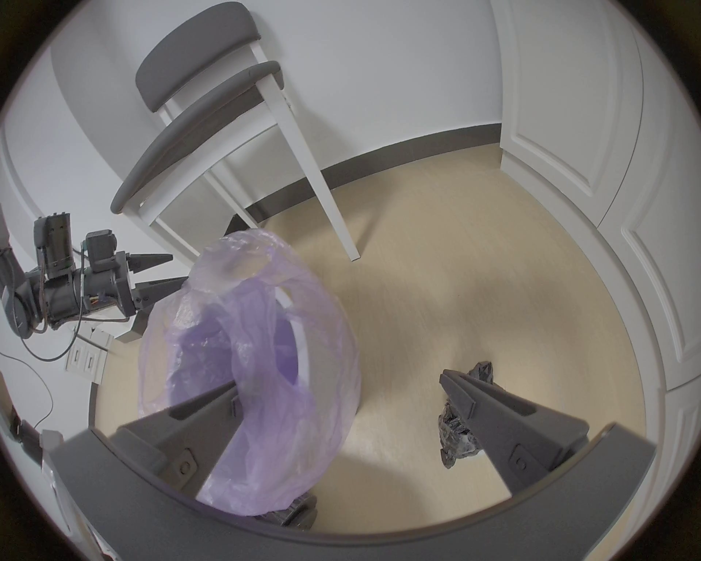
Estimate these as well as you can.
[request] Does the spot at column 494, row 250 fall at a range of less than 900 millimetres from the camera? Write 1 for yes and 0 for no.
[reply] 1
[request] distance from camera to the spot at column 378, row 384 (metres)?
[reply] roughly 0.32 metres
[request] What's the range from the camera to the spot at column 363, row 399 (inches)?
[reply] roughly 12 inches
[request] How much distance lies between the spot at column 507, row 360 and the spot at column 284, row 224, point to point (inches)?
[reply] roughly 31 inches
